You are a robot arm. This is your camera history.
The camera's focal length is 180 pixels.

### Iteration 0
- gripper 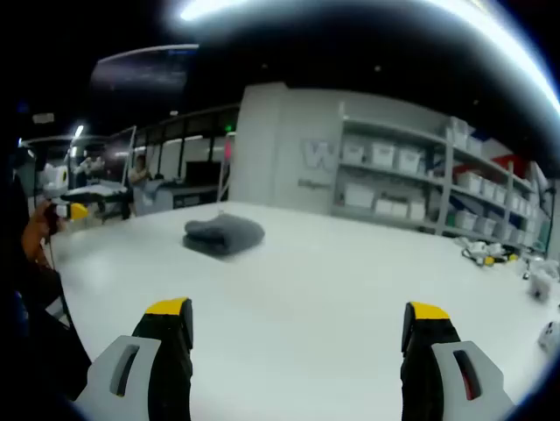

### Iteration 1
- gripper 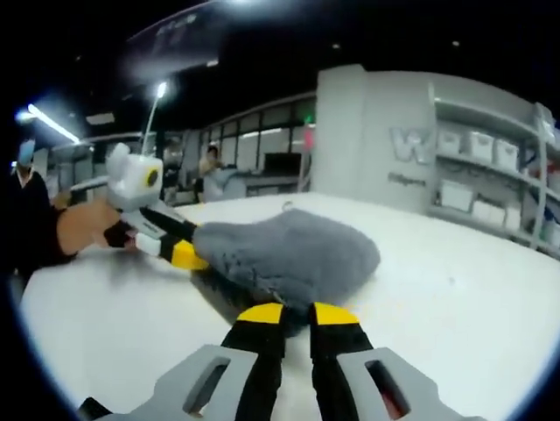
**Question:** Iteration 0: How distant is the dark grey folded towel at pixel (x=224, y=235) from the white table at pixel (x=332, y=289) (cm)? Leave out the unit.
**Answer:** 26

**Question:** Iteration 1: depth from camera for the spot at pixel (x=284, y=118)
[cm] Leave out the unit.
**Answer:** 364


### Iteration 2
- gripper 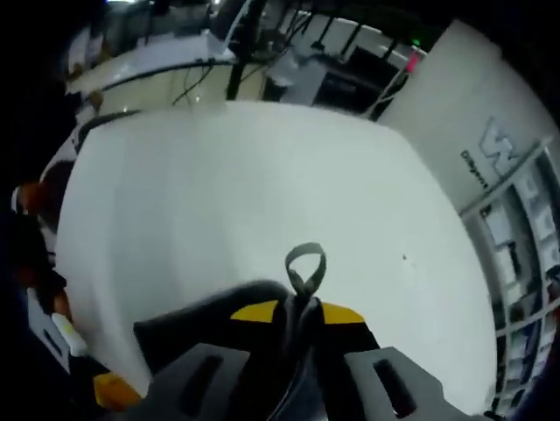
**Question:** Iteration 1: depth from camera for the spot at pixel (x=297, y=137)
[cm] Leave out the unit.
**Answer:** 352

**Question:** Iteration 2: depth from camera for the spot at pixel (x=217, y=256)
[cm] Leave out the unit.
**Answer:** 20


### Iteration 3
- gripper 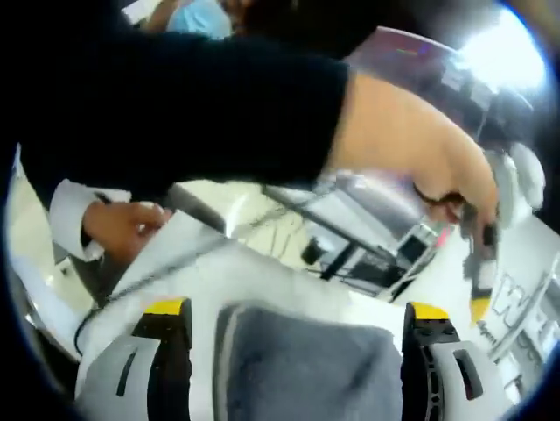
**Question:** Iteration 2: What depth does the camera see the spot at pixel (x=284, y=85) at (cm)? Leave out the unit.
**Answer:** 170

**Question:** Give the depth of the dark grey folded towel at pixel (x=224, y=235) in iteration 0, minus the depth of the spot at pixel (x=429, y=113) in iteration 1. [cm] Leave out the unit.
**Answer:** -122

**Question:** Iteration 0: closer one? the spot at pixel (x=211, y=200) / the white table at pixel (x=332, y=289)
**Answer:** white table at pixel (x=332, y=289)

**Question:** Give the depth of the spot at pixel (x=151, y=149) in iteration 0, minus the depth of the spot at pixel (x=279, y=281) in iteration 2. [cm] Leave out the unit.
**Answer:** 378

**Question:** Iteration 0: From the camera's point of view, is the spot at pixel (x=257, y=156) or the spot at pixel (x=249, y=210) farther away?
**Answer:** spot at pixel (x=257, y=156)

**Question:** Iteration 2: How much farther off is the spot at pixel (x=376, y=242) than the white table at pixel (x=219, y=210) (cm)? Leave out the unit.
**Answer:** 7

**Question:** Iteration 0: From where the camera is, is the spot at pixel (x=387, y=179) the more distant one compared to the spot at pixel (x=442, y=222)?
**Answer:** yep

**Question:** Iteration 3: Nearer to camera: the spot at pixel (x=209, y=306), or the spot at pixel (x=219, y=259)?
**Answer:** spot at pixel (x=209, y=306)

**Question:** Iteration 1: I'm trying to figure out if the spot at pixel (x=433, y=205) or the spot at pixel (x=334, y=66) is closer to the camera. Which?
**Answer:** spot at pixel (x=433, y=205)

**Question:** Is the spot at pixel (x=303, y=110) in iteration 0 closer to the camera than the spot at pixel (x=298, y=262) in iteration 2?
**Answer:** nope

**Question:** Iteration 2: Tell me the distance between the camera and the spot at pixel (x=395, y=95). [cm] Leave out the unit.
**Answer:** 172

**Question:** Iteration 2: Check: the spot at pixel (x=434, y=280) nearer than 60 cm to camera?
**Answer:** yep

